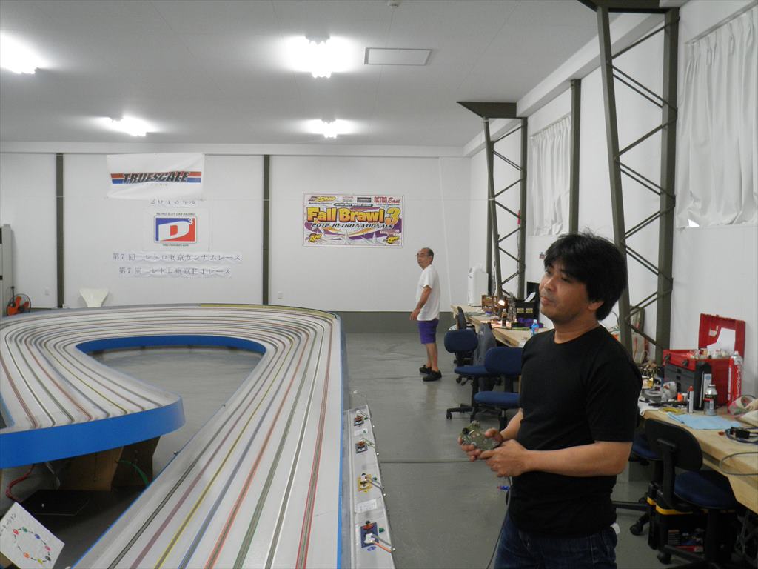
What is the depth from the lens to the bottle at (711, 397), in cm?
393.4
